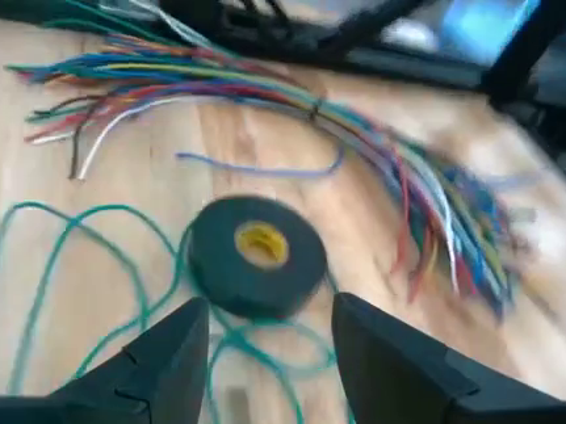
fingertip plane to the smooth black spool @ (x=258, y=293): 10.2 cm
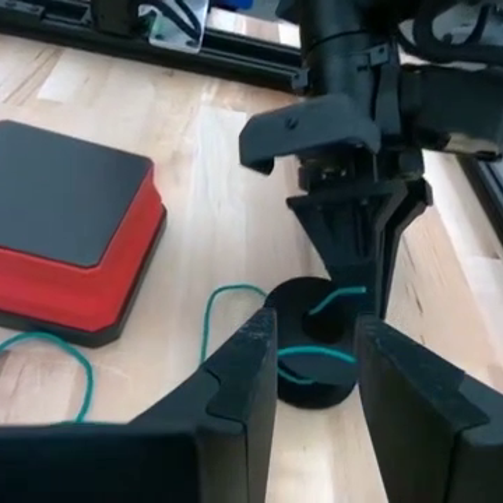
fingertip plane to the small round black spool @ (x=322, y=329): 12.7 cm
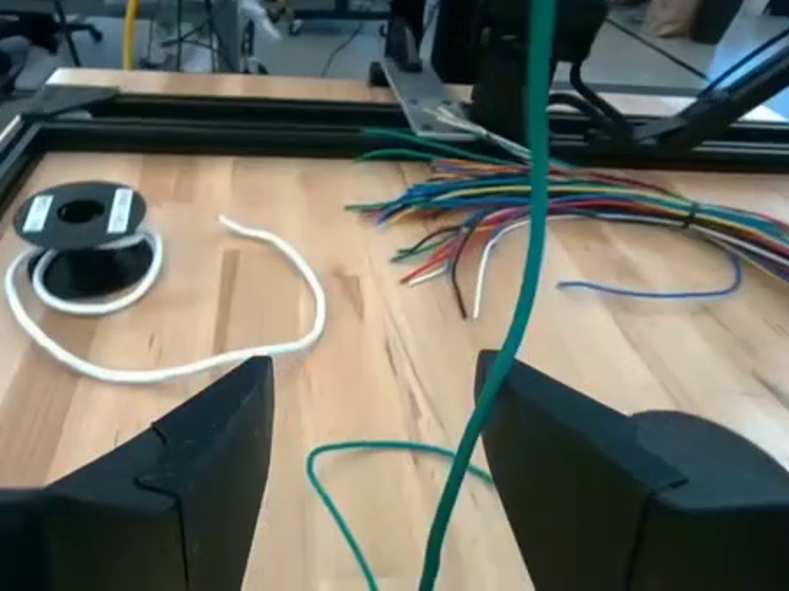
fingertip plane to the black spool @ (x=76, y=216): 20.8 cm
